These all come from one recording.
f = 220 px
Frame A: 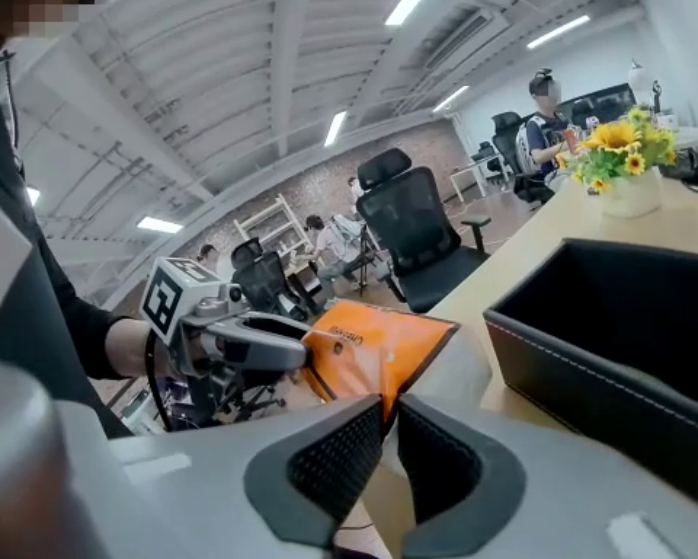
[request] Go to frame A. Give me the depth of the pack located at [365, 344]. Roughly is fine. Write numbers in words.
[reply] Thirteen centimetres.
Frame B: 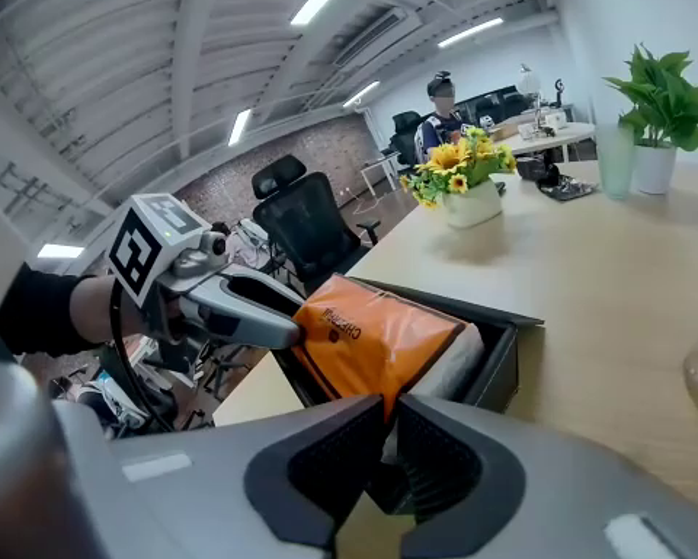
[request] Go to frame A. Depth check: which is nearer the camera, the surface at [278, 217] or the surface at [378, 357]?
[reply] The surface at [378, 357].
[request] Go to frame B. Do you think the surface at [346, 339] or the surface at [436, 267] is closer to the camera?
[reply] The surface at [346, 339].
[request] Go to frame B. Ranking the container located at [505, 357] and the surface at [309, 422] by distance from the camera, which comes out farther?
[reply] The container located at [505, 357].
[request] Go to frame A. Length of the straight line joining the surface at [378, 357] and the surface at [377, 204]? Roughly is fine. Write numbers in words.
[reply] One hundred thirty-one centimetres.
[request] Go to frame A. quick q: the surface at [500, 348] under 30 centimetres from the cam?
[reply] Yes.
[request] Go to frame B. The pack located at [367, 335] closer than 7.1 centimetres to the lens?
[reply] No.
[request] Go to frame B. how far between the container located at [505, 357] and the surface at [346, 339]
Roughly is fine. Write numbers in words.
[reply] Ten centimetres.
